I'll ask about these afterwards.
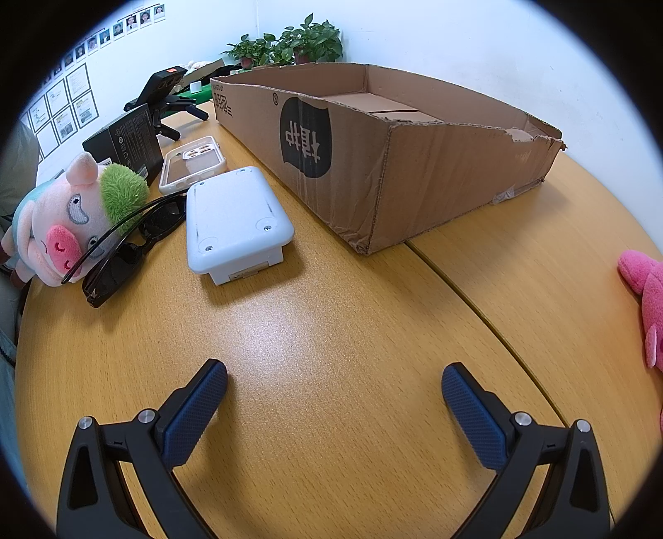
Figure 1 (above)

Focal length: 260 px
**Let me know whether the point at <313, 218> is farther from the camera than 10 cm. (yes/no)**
Yes.

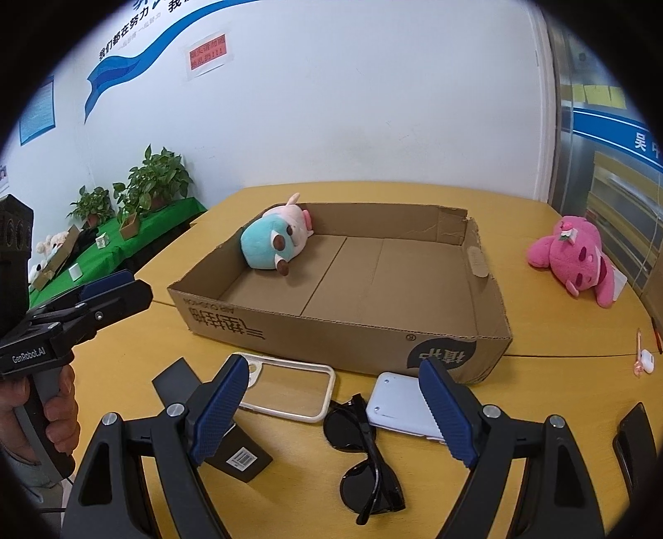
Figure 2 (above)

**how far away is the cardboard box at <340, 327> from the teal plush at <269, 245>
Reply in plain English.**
Between the teal plush at <269, 245> and the cardboard box at <340, 327>, the distance is 22.3 cm.

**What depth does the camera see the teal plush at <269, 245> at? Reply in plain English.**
The range from the camera to the teal plush at <269, 245> is 40.4 cm.

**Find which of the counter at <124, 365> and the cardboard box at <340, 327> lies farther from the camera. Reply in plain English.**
In this photo, of the counter at <124, 365> and the cardboard box at <340, 327>, the more distant one is the counter.

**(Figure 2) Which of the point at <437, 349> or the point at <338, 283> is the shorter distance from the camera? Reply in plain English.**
In the depth comparison of the point at <437, 349> and the point at <338, 283>, the closer one is the point at <437, 349>.

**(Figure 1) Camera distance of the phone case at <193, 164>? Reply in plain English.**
The phone case at <193, 164> lies at roughly 24.0 cm from the camera.

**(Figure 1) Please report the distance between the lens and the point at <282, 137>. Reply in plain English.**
The depth of the point at <282, 137> is 16.5 cm.

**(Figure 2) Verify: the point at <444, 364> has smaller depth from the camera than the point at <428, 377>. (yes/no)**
No.

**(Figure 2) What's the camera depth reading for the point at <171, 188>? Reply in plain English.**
The depth at the point at <171, 188> is 97.4 cm.

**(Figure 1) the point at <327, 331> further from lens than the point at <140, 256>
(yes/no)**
No.

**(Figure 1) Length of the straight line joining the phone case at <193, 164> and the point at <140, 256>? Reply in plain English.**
Measured point to point, the phone case at <193, 164> and the point at <140, 256> are 14.7 cm apart.

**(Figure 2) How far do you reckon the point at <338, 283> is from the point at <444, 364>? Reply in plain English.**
The distance from the point at <338, 283> to the point at <444, 364> is 23.0 cm.

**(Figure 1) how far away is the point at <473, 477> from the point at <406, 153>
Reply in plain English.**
The real-world distance between the point at <406, 153> and the point at <473, 477> is approximately 15.6 cm.

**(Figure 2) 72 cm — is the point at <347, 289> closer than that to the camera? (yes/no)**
Yes.

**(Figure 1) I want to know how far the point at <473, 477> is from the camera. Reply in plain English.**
The estimated depth of the point at <473, 477> from the camera is 8.3 cm.

